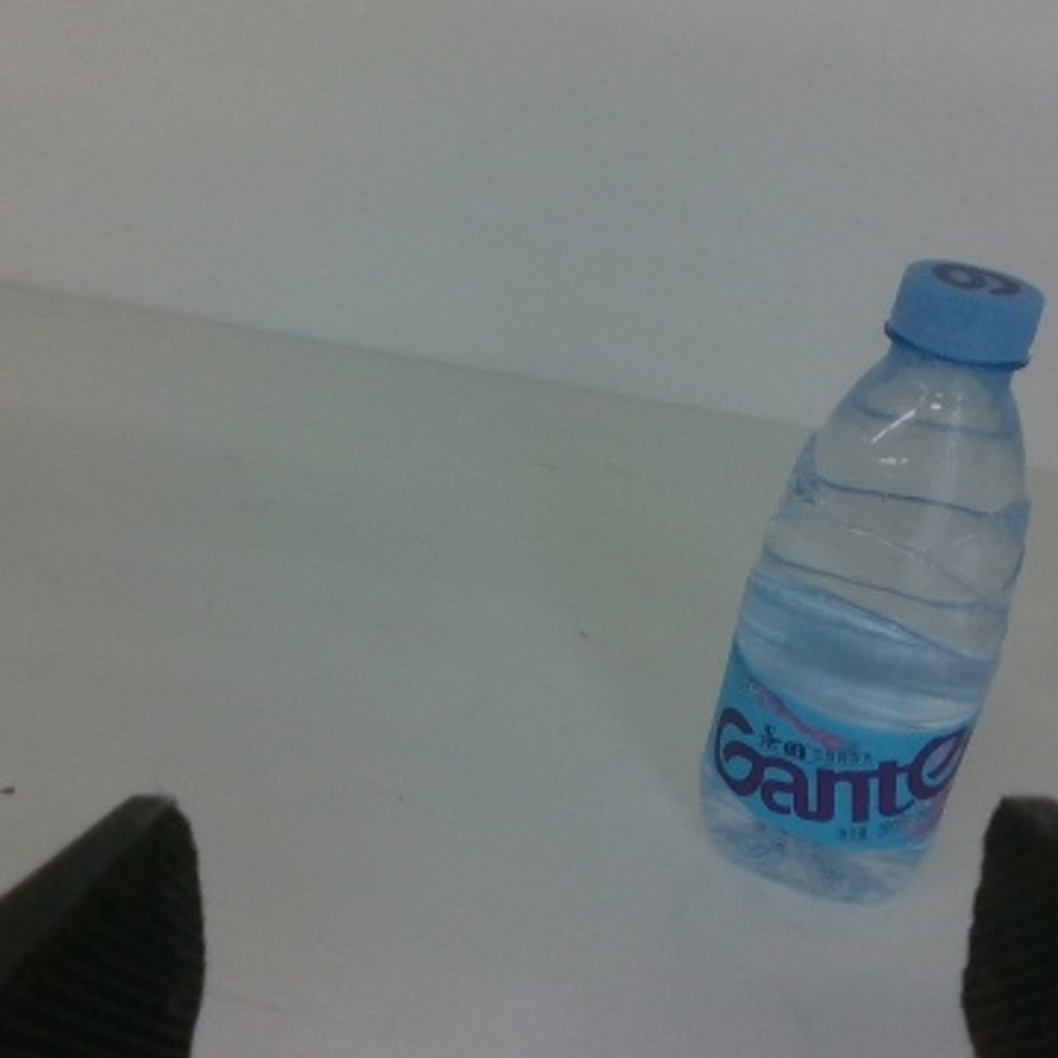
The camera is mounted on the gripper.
If the ratio of the length of the bottle near column 883, row 577 to the length of the blue cap near column 968, row 310 were reported as less than 1, would that be an error? Answer: yes
If a claw at its widest opening fit the bottle near column 883, row 577 with no room to spare, could it pick up the blue cap near column 968, row 310? Answer: yes
Treating the image as a 2D array with row 0 at the bottom, is the blue cap near column 968, row 310 in a higher-numbered row than the bottle near column 883, row 577? Answer: yes
